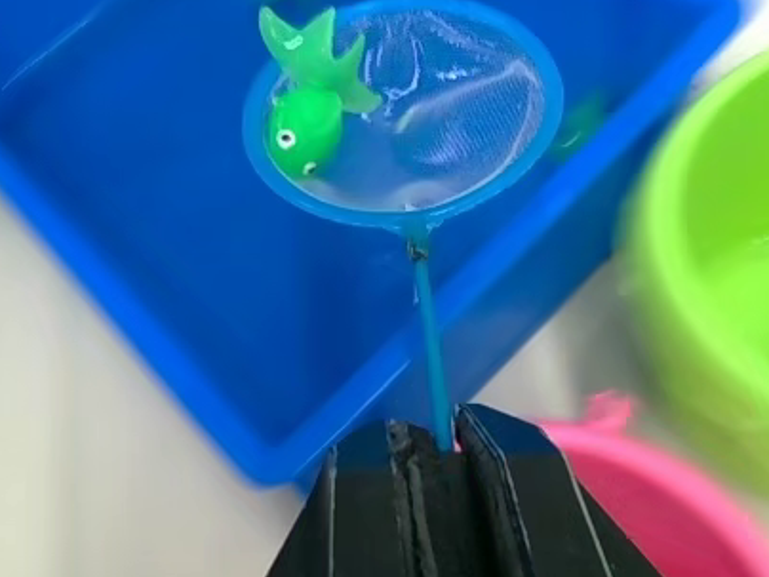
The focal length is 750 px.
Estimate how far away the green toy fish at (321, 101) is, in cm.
18.9
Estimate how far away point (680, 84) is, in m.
0.20
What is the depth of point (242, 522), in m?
0.27
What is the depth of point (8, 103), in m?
0.35
